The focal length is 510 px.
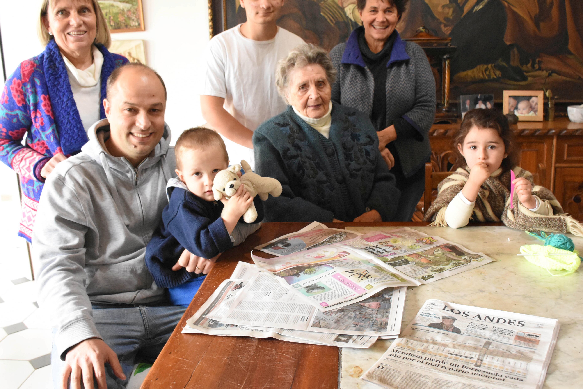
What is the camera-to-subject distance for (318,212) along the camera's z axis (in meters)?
1.96

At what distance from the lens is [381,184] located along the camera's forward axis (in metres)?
2.19

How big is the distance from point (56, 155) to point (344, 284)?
1301 millimetres

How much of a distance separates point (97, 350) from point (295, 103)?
121cm

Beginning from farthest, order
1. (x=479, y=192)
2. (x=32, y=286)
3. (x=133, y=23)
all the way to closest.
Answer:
(x=133, y=23), (x=32, y=286), (x=479, y=192)

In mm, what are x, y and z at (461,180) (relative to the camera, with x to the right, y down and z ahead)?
(628, -50, 1846)

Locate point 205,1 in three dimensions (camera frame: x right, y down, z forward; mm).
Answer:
(-688, -1542, 4079)

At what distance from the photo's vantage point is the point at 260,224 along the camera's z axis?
71.0 inches

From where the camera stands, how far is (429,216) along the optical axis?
1.88m

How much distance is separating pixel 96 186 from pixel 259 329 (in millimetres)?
813

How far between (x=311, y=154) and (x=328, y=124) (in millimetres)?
165

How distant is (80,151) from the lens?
2135mm

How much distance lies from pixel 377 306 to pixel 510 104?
3.20 m

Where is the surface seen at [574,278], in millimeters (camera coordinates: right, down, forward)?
(739, 219, 1299)

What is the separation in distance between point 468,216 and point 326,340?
2.93 ft

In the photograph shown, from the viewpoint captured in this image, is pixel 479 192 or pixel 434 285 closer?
pixel 434 285

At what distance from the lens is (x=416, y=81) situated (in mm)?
2451

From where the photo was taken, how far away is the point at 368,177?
2162mm

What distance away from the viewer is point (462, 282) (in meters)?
1.29

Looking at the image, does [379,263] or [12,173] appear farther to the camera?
[12,173]

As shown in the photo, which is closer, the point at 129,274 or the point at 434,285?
the point at 434,285

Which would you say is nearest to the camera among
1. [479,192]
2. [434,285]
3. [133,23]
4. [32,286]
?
[434,285]

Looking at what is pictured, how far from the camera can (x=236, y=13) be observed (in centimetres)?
408
